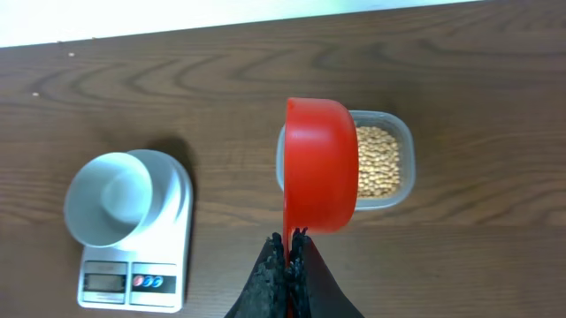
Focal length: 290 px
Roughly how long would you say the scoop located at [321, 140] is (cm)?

5.2

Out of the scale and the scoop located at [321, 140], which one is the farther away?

scale

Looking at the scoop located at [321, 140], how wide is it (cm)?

2.6

